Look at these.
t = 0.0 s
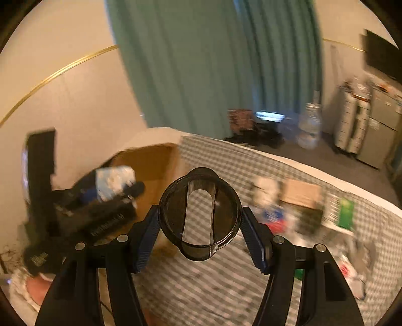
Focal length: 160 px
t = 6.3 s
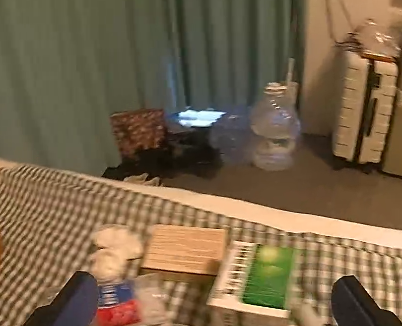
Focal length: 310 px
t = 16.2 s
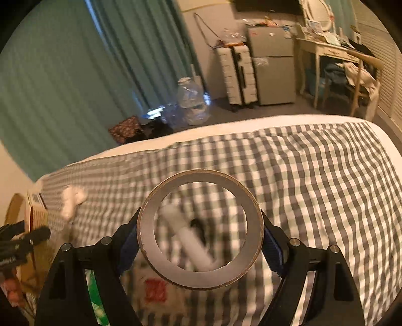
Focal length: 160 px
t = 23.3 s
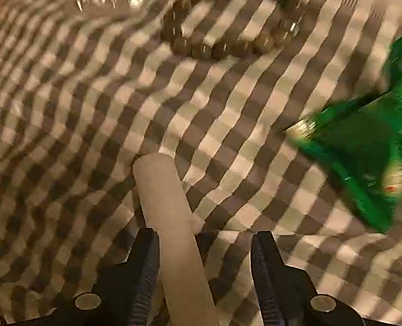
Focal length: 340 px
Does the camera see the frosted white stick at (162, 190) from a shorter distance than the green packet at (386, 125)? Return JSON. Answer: {"estimate": false}
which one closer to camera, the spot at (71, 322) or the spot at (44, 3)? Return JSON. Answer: {"estimate": "spot at (71, 322)"}
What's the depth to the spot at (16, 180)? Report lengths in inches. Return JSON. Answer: {"estimate_in": 7.2}
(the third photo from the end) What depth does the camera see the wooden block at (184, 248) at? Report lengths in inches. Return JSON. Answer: {"estimate_in": 15.2}
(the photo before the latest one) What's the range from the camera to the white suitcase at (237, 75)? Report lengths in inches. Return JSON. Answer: {"estimate_in": 45.3}
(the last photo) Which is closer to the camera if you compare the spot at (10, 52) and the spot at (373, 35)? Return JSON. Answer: {"estimate": "spot at (373, 35)"}
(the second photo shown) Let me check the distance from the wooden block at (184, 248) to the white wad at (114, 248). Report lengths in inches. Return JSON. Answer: {"estimate_in": 3.7}
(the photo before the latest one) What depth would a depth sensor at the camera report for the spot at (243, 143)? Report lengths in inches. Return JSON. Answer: {"estimate_in": 8.9}
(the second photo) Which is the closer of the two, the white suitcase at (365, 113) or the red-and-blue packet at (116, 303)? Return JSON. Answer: {"estimate": "red-and-blue packet"}
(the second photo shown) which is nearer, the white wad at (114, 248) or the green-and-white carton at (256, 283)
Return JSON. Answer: {"estimate": "green-and-white carton"}
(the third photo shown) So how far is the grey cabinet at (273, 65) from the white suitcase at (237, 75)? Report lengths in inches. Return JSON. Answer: {"estimate_in": 13.7}
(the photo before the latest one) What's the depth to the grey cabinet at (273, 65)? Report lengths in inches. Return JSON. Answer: {"estimate_in": 39.6}
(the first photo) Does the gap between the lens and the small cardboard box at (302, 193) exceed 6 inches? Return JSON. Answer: {"estimate": true}
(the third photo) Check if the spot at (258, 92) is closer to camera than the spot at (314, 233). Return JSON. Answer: {"estimate": false}
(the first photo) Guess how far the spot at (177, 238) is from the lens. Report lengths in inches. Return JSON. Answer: {"estimate_in": 4.0}
